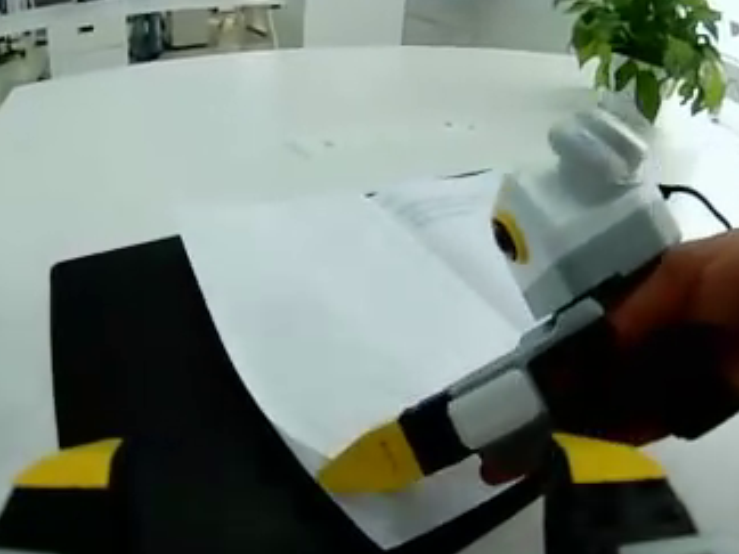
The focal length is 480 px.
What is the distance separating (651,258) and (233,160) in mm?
458

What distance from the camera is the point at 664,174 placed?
24.83 inches

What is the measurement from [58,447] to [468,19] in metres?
3.57

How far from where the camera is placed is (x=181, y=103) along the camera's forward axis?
67.4 centimetres

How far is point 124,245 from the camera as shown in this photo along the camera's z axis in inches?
14.76

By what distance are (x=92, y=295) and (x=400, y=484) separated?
10.56 inches

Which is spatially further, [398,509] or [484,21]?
[484,21]

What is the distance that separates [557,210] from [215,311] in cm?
23.8

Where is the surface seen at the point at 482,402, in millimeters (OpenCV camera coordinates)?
(41, 45, 166)

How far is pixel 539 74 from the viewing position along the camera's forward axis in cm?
110.2

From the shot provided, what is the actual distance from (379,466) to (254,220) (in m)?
0.29

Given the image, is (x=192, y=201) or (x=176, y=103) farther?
(x=176, y=103)

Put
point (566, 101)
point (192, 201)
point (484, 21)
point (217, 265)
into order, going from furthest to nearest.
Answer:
point (484, 21), point (566, 101), point (192, 201), point (217, 265)

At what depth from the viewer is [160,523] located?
0.655 ft

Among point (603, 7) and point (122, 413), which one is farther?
point (603, 7)

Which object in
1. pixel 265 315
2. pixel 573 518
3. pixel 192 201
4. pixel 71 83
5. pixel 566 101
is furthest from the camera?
pixel 566 101

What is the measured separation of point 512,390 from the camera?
16.3 centimetres

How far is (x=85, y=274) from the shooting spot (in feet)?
1.10

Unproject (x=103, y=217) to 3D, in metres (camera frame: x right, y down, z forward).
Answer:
(-0.251, -0.052, 0.404)

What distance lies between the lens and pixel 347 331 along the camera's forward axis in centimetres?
31.9

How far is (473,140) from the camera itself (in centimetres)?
63.6

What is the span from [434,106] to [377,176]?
0.30m

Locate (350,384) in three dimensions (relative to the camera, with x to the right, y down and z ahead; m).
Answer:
(-0.011, 0.065, 0.284)
